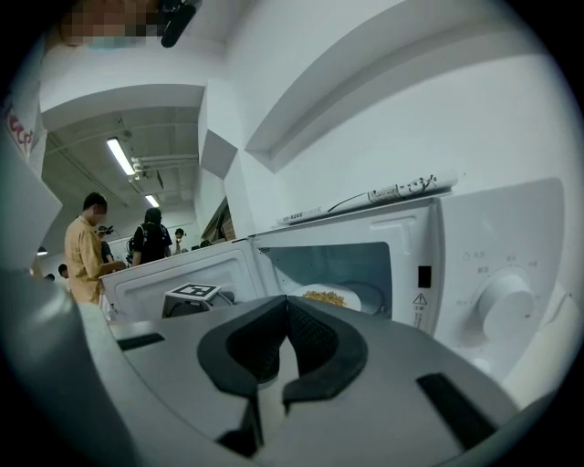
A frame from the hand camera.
Range to the spot at pixel (x=169, y=282)? Report lengths in cm.
roughly 22.0 cm
Range to the spot at pixel (x=252, y=236)? Report lengths in cm.
roughly 33.4 cm
Range to the spot at pixel (x=370, y=140)? Report lengths in cm.
roughly 37.3 cm
Range to the spot at pixel (x=399, y=310)? Report lengths in cm.
roughly 11.6 cm
